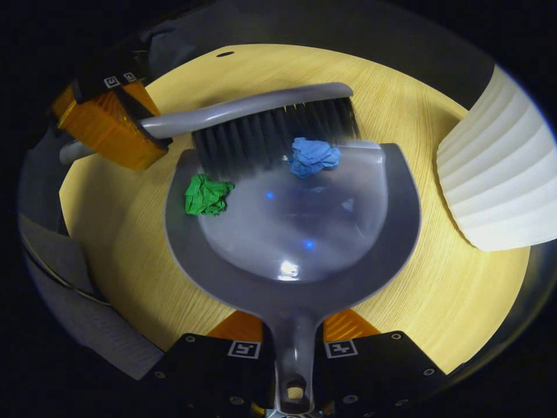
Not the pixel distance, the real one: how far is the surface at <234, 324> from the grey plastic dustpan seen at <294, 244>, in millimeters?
94 millimeters.

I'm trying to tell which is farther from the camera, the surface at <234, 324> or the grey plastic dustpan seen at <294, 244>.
The grey plastic dustpan seen at <294, 244>.

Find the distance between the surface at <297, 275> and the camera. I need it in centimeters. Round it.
15 centimeters.

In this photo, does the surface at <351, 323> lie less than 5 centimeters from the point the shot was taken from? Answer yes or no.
No.

